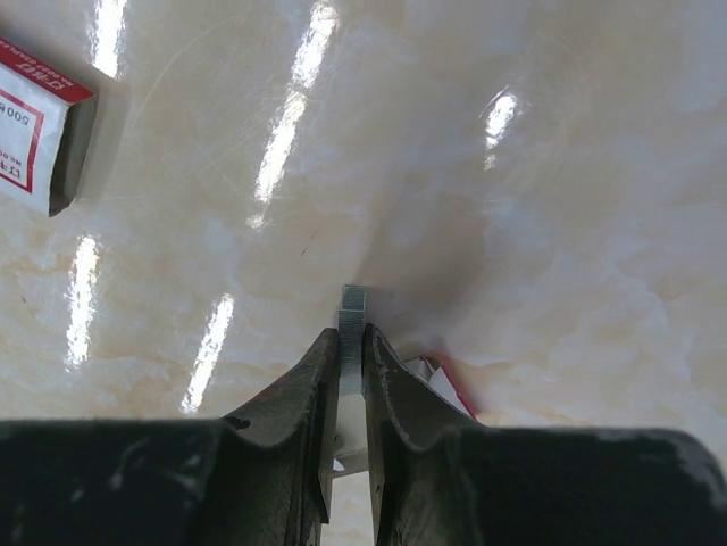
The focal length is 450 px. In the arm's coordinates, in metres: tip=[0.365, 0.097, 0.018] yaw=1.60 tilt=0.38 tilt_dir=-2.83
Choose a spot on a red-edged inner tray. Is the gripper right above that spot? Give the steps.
Red-edged inner tray: at (453, 390)
Spot straight below the gripper: (352, 335)
Gap right in the image ≈ 0.036 m
Gap up in the image ≈ -0.022 m
Image right, in the arm's axes = (cos(yaw), sin(yaw)) = (cos(1.60), sin(1.60)) = (-0.029, 1.000)
Image up, in the arm's axes = (-sin(yaw), cos(yaw)) = (-1.000, -0.029)
Move = gap right * image right + gap up * image up = 0.036 * (-0.029, 1.000) + (-0.022) * (-1.000, -0.029) = (0.021, 0.037) m
New position = tip + move = (0.365, 0.097) + (0.021, 0.037) = (0.386, 0.134) m
Length of the move = sqrt(0.021^2 + 0.037^2) = 0.043 m
Lined up (within 0.02 m)? 0.043 >= 0.02, so no
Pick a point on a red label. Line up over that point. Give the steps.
Red label: at (36, 126)
Spot straight below the gripper: (352, 335)
Gap right in the image ≈ -0.080 m
Gap up in the image ≈ 0.067 m
Image right, in the arm's axes = (cos(yaw), sin(yaw)) = (cos(1.60), sin(1.60)) = (-0.029, 1.000)
Image up, in the arm's axes = (-sin(yaw), cos(yaw)) = (-1.000, -0.029)
Move = gap right * image right + gap up * image up = -0.080 * (-0.029, 1.000) + 0.067 * (-1.000, -0.029) = (-0.065, -0.082) m
New position = tip + move = (0.365, 0.097) + (-0.065, -0.082) = (0.300, 0.015) m
Length of the move = sqrt((-0.065)^2 + (-0.082)^2) = 0.105 m
Lined up before the move (within 0.02 m)? 0.105 >= 0.02, so no
